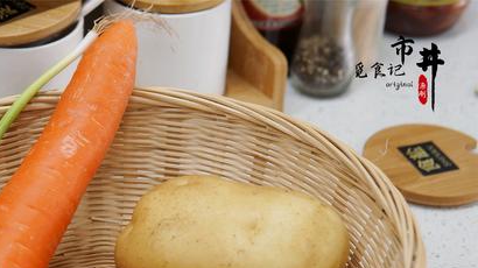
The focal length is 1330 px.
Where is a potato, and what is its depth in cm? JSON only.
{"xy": [232, 253], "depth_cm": 66.4}
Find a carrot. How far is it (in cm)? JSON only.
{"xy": [23, 231], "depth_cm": 68.8}
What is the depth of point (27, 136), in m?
0.74
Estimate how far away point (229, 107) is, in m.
0.72
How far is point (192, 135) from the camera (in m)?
0.74
